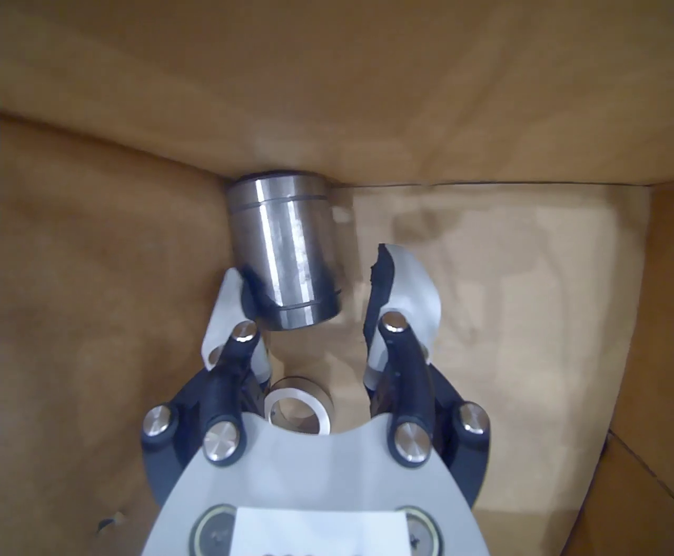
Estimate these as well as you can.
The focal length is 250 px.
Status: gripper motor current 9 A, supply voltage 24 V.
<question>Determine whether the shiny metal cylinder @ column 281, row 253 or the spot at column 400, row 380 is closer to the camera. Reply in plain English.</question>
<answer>The spot at column 400, row 380, by the look of it.</answer>
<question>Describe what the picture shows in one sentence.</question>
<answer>A robot gripper reaches into a brown cardboard box that holds a shiny metal cylinder and a smaller metal ring.</answer>
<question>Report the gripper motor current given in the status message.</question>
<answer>The gripper motor current is 9 A.</answer>
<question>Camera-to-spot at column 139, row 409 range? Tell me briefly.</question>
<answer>Approximately 7.9 cm.</answer>
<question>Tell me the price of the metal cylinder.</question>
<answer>Can't tell from the photo.</answer>
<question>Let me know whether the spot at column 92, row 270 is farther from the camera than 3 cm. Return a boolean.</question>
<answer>True</answer>
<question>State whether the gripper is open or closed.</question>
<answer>The gripper is open.</answer>
